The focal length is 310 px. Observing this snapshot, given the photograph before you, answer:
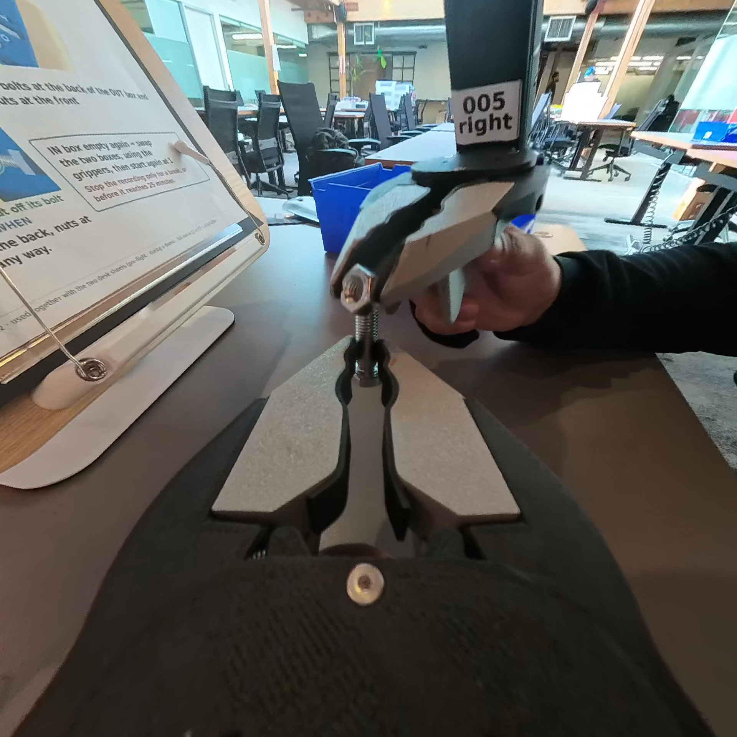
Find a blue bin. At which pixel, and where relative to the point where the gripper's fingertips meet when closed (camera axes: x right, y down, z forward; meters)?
(343, 207), offset (-0.034, -0.208, 0.275)

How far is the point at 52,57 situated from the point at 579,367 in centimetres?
45.0

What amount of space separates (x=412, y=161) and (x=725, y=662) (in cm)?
179.8

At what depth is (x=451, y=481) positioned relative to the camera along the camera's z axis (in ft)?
0.23

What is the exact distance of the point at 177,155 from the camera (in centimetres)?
25.4

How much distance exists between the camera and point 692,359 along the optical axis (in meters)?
1.60

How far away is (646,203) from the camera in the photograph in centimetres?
293.8

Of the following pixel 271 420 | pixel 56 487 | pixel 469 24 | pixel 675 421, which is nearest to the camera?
pixel 271 420

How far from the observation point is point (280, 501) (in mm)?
66

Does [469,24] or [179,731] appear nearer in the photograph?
[179,731]

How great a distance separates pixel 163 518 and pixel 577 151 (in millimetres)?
6621

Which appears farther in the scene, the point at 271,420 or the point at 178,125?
the point at 178,125

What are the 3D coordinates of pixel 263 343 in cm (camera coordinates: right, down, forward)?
(-10.8, -2.5, 31.6)

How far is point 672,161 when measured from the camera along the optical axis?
90.30 inches

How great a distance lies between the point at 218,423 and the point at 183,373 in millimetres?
77

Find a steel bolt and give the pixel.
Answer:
(367, 331)

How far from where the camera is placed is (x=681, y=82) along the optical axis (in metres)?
4.94

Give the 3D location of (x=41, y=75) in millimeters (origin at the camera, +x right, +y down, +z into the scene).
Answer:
(-190, -170, 179)

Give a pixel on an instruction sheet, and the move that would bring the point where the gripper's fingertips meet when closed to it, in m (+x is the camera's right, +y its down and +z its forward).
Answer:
[119,199], offset (-0.159, -0.094, 0.046)

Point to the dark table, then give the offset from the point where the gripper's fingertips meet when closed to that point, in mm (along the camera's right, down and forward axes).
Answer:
(558,418), offset (152, 55, 94)

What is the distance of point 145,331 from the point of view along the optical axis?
0.554 ft

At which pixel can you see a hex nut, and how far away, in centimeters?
(357, 291), 11.9 centimeters
